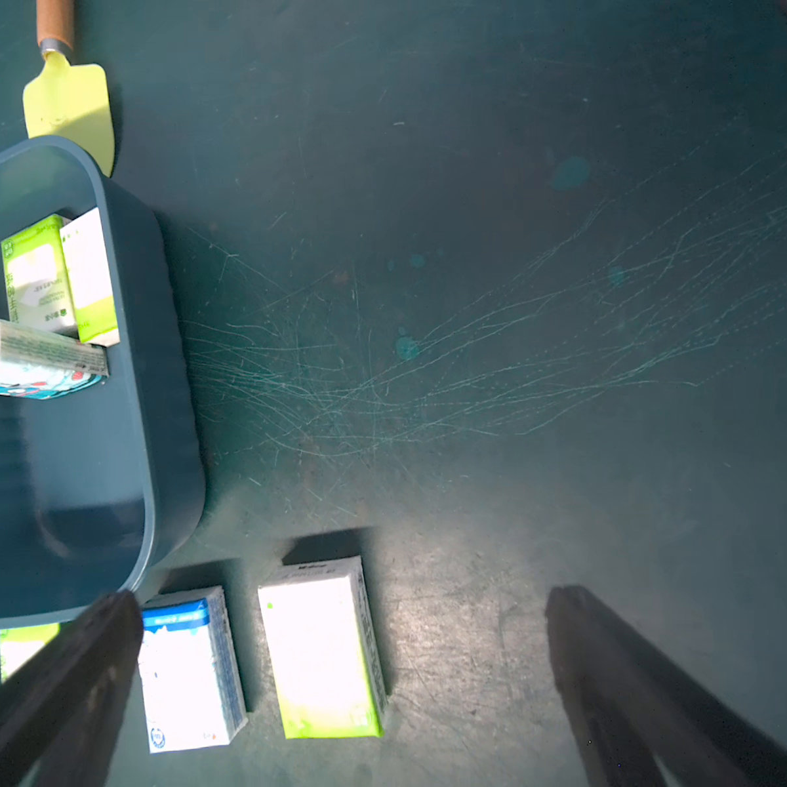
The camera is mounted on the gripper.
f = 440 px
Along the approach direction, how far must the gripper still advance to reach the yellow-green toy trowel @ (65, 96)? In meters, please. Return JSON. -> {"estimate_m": 0.298}
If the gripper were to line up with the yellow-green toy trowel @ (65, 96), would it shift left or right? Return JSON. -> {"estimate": "left"}
